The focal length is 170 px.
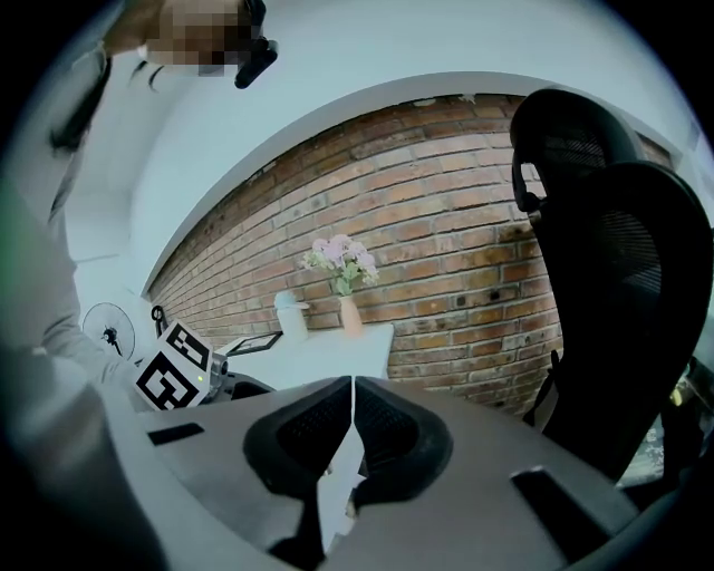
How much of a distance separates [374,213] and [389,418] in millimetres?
506

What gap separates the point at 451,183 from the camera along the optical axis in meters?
0.398

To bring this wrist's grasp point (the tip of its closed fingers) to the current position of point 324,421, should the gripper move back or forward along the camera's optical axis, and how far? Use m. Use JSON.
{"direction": "back", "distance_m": 0.031}

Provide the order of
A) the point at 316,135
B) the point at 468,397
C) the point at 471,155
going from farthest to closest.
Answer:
1. the point at 468,397
2. the point at 316,135
3. the point at 471,155

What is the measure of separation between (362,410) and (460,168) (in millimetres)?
592

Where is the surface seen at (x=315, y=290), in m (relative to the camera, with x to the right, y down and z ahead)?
(-0.149, 0.000, 0.597)

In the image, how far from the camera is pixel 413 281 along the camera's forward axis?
0.494m

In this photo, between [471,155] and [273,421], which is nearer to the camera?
[273,421]

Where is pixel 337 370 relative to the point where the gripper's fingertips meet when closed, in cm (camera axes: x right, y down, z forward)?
(-3.5, 12.5, 24.5)

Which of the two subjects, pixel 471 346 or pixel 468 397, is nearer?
pixel 471 346

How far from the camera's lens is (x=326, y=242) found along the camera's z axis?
0.428 meters

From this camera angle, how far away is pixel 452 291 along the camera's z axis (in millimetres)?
462

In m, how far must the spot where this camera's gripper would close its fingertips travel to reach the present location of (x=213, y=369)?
0.177

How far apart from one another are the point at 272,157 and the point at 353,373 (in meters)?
0.726

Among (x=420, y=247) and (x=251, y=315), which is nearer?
(x=420, y=247)

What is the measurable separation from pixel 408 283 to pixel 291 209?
0.483m

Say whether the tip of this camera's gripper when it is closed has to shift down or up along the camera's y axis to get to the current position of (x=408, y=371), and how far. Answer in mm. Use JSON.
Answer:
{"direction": "down", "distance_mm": 240}

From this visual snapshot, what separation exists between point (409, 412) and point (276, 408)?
0.059 metres

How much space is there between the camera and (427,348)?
52.0cm

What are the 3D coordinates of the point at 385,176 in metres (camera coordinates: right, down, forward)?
(0.086, -0.341, 0.446)

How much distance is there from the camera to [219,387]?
0.165 metres

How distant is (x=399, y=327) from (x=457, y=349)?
21.0 cm

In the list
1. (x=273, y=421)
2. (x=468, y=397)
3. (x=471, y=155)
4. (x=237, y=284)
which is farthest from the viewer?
(x=237, y=284)

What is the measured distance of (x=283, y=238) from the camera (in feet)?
1.933

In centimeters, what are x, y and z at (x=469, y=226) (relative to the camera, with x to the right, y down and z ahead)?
(31.9, -18.0, 41.1)

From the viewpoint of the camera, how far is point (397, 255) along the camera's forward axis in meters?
0.489

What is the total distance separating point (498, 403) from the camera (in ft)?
1.565
